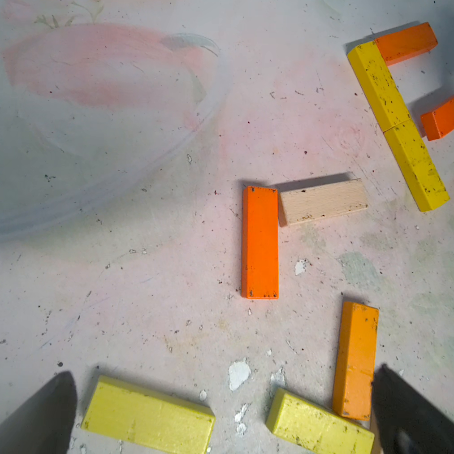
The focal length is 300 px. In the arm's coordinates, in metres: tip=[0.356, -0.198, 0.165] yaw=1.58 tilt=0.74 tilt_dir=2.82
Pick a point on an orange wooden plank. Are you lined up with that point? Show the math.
Orange wooden plank: at (443, 120)
Going straight down, the gripper lands at: (170, 312)
Offset right in the image ~ 0.275 m
Offset up in the image ~ 0.172 m
Image right, in the arm's axes = (cos(yaw), sin(yaw)) = (cos(1.58), sin(1.58)) = (-0.009, 1.000)
Image up, in the arm's axes = (-sin(yaw), cos(yaw)) = (-1.000, -0.009)
Move = offset right * image right + offset up * image up = 0.275 * (-0.009, 1.000) + 0.172 * (-1.000, -0.009) = (-0.174, 0.273) m
Target = tip + move = (0.356, -0.198) + (-0.174, 0.273) = (0.182, 0.075) m
Distance to move = sqrt((-0.174)**2 + 0.273**2) = 0.324 m
Lined up (within 0.02 m)? 0.324 >= 0.02, so no
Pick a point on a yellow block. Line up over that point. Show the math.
Yellow block: at (144, 417)
Going straight down, the gripper lands at: (170, 312)
Offset right in the image ~ -0.017 m
Offset up in the image ~ -0.063 m
Image right, in the arm's axes = (cos(yaw), sin(yaw)) = (cos(1.58), sin(1.58)) = (-0.009, 1.000)
Image up, in the arm's axes = (-sin(yaw), cos(yaw)) = (-1.000, -0.009)
Move = offset right * image right + offset up * image up = -0.017 * (-0.009, 1.000) + (-0.063) * (-1.000, -0.009) = (0.063, -0.016) m
Target = tip + move = (0.356, -0.198) + (0.063, -0.016) = (0.419, -0.214) m
Distance to move = sqrt(0.063**2 + (-0.016)**2) = 0.065 m
Lined up before moving (within 0.02 m)? 0.065 >= 0.02, so no
